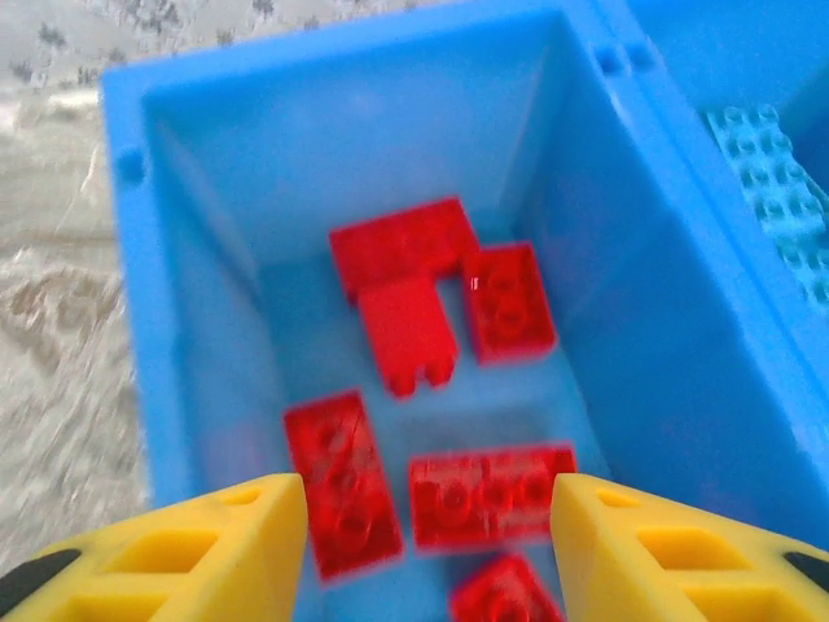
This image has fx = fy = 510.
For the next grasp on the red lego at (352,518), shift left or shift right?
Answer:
I'm going with left.
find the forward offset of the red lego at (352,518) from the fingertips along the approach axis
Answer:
2.6 inches or so.
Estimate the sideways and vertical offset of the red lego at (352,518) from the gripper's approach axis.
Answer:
Move 1.1 inches left and 3.0 inches down.
